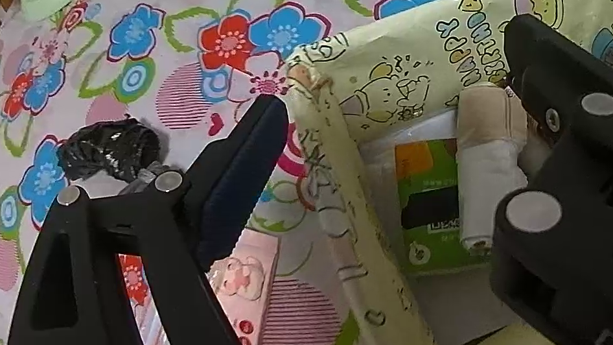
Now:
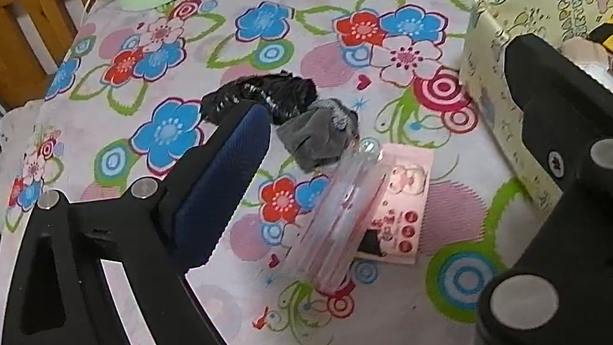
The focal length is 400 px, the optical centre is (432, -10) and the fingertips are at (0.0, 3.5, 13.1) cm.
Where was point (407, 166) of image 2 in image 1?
[244, 261]
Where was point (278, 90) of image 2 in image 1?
[116, 145]
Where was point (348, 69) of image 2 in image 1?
[203, 104]
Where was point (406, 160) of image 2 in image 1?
[245, 250]
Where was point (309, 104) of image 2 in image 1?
[143, 167]
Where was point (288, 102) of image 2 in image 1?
[127, 161]
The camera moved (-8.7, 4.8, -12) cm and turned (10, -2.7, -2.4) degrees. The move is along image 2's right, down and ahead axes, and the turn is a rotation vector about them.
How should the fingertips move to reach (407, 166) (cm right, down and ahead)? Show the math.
In image 1: (244, 261)
Lens distortion: too large to triangulate
Depth ≈ 26.3 cm
Right of the camera ≈ -1.7 cm
Down from the camera ≈ 12.5 cm
Offset = (right, down, depth) - fingertips = (-1.7, 12.5, 26.3) - (0.0, 3.5, 13.1) = (-1.7, 9.0, 13.2) cm
Between the fingers? no
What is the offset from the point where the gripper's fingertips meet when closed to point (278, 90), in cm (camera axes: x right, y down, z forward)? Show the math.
In image 1: (116, 145)
Lens distortion: too large to triangulate
Depth ≈ 30.2 cm
Right of the camera ≈ -12.5 cm
Down from the camera ≈ 8.2 cm
Offset = (right, down, depth) - fingertips = (-12.5, 8.2, 30.2) - (0.0, 3.5, 13.1) = (-12.5, 4.7, 17.1) cm
Between the fingers? no
